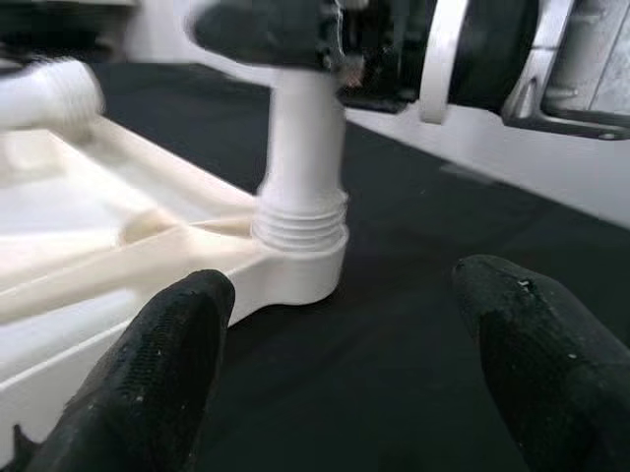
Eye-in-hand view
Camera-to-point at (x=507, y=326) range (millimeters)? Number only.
74
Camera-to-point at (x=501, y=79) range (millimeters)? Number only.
133
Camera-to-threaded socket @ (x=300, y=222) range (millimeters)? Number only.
204
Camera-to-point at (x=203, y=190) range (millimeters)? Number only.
284
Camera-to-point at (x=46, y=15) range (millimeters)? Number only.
902
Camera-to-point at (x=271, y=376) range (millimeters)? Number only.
178
